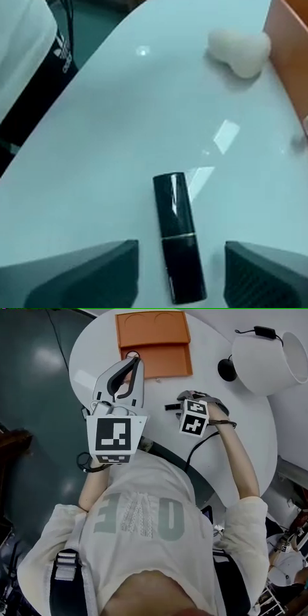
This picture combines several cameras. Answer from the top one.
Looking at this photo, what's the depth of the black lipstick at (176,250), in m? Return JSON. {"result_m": 0.109}
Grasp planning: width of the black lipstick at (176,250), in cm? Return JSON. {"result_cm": 1.9}
